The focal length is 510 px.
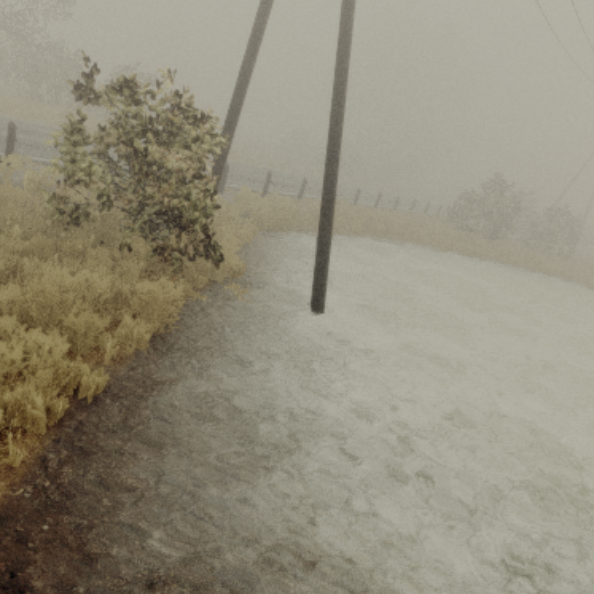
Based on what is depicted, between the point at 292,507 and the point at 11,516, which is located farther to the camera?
the point at 292,507

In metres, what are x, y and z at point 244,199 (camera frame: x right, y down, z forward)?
(-1.72, -3.05, 16.22)

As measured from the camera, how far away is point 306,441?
18.5ft

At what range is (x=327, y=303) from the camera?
1079cm

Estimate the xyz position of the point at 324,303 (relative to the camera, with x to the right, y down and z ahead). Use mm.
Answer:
(484, 143, 9806)

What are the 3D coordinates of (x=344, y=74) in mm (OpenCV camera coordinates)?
(806, -3915, 9239)

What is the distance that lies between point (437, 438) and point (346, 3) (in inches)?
290

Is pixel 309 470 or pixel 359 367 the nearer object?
pixel 309 470

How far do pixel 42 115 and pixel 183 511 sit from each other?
79.0ft

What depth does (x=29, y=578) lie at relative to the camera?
3.03 metres

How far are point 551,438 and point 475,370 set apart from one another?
6.84ft

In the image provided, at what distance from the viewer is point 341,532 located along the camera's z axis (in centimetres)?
448

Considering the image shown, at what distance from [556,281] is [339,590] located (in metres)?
26.0

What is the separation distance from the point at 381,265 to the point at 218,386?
1130cm

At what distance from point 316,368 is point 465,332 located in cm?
610

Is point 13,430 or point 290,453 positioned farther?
point 290,453

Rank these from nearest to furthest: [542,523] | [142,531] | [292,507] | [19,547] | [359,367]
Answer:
[19,547]
[142,531]
[292,507]
[542,523]
[359,367]

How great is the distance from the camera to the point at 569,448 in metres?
8.06

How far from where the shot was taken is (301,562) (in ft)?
13.1

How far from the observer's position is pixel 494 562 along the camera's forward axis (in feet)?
15.9

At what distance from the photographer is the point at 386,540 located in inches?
181

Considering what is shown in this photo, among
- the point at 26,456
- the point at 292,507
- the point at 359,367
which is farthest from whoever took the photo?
the point at 359,367

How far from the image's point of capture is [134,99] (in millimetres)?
7528
